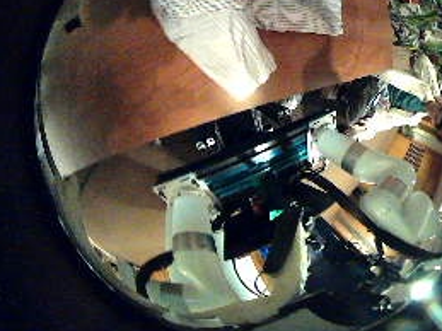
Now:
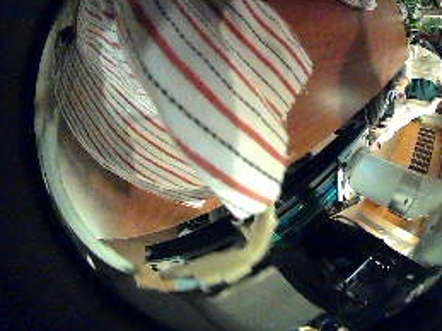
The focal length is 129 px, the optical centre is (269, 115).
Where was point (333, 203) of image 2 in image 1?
[304, 162]
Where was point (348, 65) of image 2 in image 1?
[311, 65]
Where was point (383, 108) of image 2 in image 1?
[365, 110]
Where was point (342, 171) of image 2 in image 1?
[310, 134]
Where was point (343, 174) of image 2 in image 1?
[311, 137]
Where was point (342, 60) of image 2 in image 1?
[307, 62]
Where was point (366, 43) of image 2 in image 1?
[328, 54]
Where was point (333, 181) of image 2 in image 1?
[304, 141]
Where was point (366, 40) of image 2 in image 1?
[329, 52]
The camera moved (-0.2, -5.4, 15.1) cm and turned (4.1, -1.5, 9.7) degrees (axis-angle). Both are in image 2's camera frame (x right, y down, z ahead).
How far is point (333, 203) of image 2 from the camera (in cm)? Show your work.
Same point in image 1: (304, 162)
Lens distortion: too large to triangulate
Estimated depth ≈ 27.1 cm
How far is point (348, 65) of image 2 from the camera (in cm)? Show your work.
Same point in image 1: (311, 65)
Lens distortion: too large to triangulate
Estimated depth ≈ 11.2 cm
